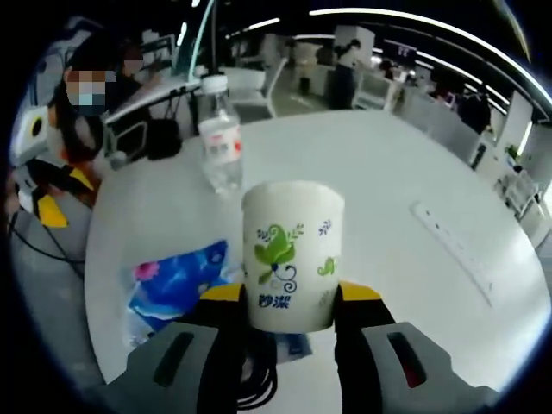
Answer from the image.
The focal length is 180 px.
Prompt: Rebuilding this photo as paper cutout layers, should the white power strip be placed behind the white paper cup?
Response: yes

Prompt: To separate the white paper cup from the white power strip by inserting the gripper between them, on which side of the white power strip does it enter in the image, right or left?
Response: left

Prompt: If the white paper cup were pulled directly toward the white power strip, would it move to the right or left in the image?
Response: right

